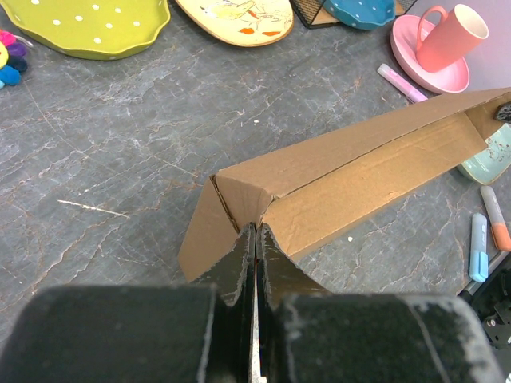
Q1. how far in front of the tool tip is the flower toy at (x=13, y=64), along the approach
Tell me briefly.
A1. Close to 23.1 centimeters.

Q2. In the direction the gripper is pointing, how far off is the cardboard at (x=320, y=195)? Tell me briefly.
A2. That'd be 4.8 centimeters.

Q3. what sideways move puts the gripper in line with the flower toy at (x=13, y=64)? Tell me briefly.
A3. 25.8 centimeters to the left or so.

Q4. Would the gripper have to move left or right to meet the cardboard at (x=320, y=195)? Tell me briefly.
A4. The answer is right.

